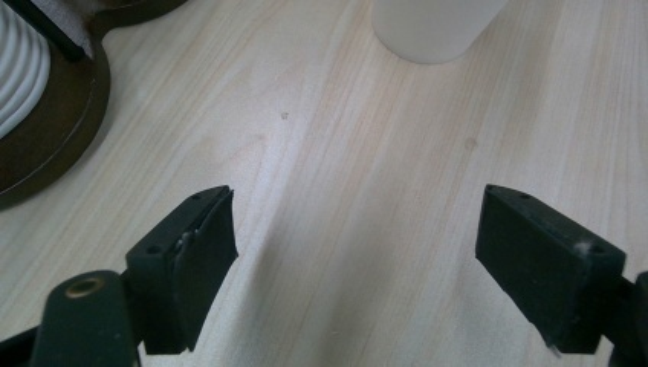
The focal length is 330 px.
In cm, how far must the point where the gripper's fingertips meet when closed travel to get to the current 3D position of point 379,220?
2.8

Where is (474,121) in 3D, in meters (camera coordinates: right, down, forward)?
(0.069, -0.028, 0.151)

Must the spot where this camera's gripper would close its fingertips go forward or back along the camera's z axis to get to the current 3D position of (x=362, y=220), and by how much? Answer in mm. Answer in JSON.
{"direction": "forward", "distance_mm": 23}

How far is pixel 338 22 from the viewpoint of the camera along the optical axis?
16.4 centimetres

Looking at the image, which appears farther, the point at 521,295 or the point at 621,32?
the point at 621,32

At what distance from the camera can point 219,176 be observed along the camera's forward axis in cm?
13.8

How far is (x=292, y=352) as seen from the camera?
0.395 ft

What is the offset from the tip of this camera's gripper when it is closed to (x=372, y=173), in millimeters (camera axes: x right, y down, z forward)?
(10, -11, 29)

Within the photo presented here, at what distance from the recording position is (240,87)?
0.494 feet

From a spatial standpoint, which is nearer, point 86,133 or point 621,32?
point 86,133

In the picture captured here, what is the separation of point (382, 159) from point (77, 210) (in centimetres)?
12.7

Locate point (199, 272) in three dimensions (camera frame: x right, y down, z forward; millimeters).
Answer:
(-28, 20, 75)

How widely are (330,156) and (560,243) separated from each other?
0.09 m

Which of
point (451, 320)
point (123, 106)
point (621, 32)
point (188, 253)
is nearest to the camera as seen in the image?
point (188, 253)

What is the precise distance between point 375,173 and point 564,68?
11.2cm

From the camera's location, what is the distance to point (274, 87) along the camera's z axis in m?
0.15

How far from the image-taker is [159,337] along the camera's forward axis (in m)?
0.07

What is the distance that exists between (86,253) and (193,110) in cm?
7.1

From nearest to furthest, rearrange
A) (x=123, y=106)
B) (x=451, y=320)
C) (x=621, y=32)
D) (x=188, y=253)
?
(x=188, y=253) < (x=451, y=320) < (x=123, y=106) < (x=621, y=32)

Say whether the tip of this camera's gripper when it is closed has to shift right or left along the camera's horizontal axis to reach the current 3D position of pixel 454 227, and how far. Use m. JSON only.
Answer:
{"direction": "right", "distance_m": 0.044}

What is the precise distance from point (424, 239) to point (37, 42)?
0.565ft

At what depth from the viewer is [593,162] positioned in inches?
5.79

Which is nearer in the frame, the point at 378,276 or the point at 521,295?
the point at 521,295

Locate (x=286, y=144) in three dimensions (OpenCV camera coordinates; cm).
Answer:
(-1.6, -1.7, 14.4)

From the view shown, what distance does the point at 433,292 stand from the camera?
12.8 cm

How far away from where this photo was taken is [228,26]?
0.525 feet
